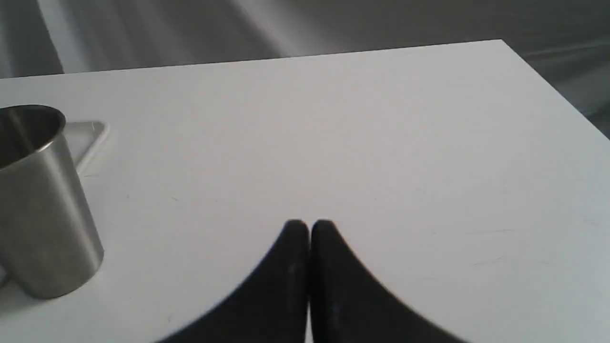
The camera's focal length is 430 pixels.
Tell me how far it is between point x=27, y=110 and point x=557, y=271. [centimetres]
40.5

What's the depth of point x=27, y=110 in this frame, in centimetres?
31.0

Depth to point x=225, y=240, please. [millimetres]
351

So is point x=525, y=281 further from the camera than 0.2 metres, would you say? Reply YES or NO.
YES

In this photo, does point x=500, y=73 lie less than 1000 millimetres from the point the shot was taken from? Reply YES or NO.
YES

